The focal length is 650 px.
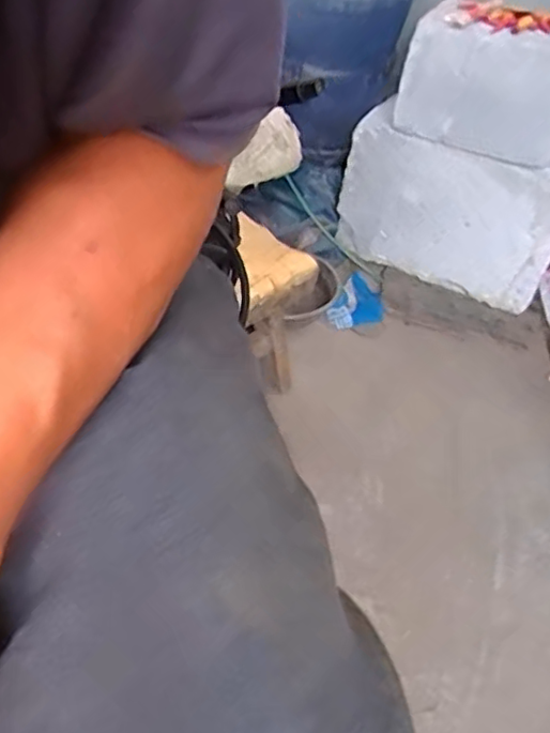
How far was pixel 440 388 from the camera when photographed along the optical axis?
0.982 m

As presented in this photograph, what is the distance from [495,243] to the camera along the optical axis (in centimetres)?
105.8

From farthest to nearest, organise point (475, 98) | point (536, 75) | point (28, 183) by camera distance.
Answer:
1. point (475, 98)
2. point (536, 75)
3. point (28, 183)

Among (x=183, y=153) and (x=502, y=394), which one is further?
(x=502, y=394)

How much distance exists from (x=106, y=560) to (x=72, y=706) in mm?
39

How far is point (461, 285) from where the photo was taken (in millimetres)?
1128

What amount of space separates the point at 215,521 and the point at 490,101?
89.1 centimetres

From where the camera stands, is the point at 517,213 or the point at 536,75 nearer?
the point at 536,75

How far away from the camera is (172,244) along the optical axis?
24.3cm

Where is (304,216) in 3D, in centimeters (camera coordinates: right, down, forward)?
(4.7, -25.9, 115.5)

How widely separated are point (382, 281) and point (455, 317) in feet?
0.465

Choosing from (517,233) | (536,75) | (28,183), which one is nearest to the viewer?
(28,183)

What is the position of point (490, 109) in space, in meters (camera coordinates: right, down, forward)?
(0.286, -0.345, 0.930)

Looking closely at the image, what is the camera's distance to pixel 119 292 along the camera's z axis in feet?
0.724

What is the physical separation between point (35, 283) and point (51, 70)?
0.064 metres

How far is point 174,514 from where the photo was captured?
181 millimetres

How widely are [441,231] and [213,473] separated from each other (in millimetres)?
971

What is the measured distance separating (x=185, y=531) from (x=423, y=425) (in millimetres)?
777

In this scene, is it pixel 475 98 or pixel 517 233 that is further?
pixel 517 233

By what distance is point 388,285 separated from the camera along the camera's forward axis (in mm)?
1160

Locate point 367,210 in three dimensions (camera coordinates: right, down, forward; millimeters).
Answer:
(151, -261, 1128)

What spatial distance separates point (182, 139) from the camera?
0.766ft

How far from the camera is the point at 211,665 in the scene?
0.492ft
